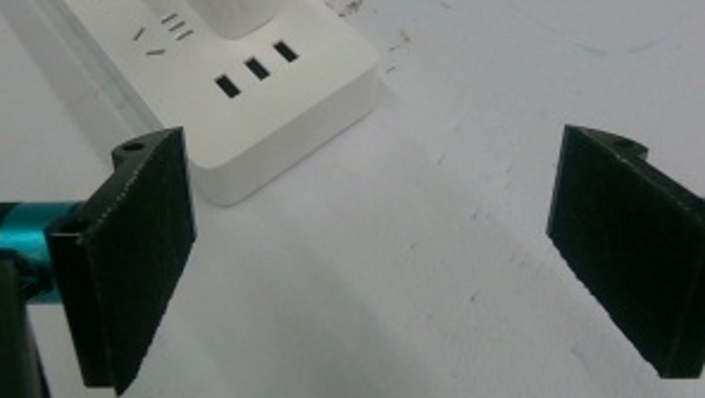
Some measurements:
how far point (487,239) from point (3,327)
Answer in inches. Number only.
6.7
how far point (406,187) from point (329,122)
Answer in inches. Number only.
1.6
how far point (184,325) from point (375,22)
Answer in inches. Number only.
6.5
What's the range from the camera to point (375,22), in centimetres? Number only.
25.4
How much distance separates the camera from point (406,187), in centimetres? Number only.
21.1
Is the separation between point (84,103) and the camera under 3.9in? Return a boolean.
False
